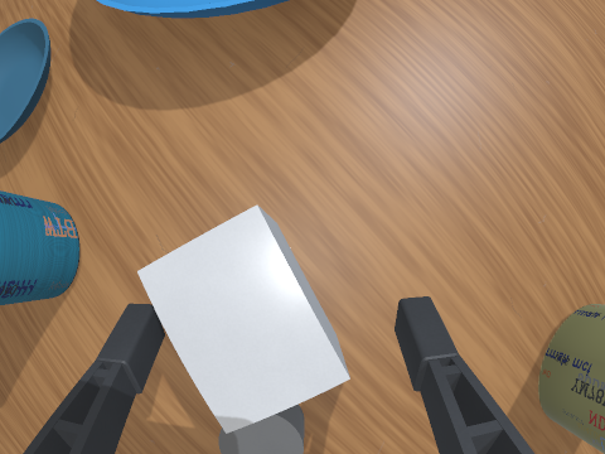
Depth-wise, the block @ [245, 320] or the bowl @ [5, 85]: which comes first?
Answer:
The block
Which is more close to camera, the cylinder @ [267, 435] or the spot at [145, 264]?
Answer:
The cylinder @ [267, 435]
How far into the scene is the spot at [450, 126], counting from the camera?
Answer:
16.0 centimetres
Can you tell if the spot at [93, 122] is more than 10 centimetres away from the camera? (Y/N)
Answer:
Y
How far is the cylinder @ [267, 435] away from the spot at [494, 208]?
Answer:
15.0 centimetres
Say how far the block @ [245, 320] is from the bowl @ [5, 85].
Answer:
24.0 centimetres
